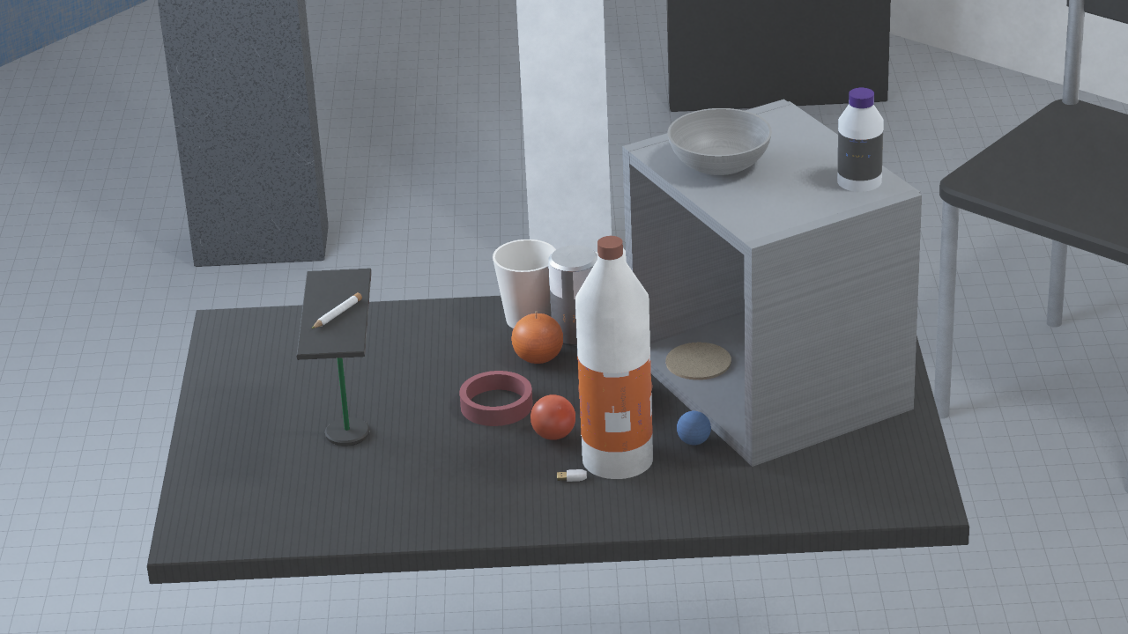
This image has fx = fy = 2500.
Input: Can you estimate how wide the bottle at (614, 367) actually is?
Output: ~0.09 m
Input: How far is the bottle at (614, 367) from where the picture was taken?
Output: ~2.99 m
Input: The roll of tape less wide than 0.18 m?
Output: yes
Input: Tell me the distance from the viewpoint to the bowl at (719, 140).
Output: ~3.13 m
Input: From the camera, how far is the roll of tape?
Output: ~3.17 m
